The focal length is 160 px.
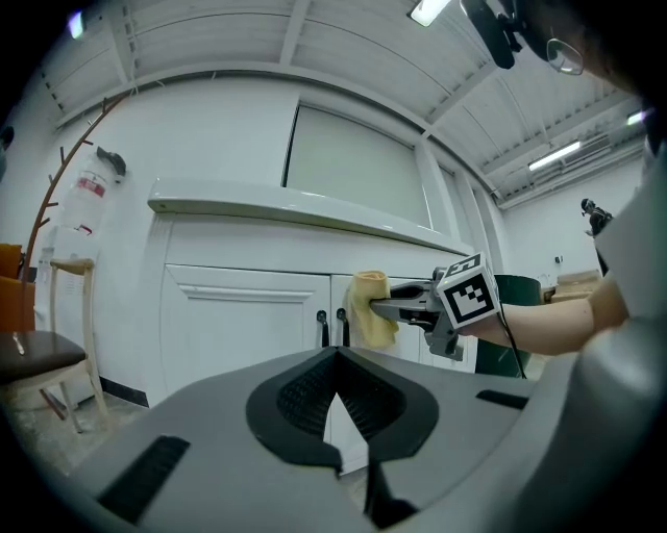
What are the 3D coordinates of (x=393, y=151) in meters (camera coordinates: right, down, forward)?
(0.731, -1.406, 1.572)

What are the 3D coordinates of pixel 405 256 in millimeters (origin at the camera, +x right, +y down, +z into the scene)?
(181, -28, 368)

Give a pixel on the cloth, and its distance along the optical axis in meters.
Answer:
(374, 330), 0.289 meters

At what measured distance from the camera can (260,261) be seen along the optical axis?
0.245 metres

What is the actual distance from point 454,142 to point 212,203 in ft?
9.852

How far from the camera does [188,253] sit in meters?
0.201

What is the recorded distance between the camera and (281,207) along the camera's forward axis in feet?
0.789

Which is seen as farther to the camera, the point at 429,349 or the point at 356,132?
the point at 356,132

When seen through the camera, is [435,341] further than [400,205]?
No

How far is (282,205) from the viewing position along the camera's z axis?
0.241 m

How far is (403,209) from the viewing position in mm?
1366

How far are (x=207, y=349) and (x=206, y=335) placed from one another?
22 millimetres

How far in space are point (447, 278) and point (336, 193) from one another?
109.6cm

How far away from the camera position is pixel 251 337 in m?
0.221

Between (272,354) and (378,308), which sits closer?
(272,354)

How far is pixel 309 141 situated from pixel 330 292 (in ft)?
4.700

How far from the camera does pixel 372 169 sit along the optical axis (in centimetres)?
133.0

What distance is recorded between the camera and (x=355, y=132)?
4.574ft
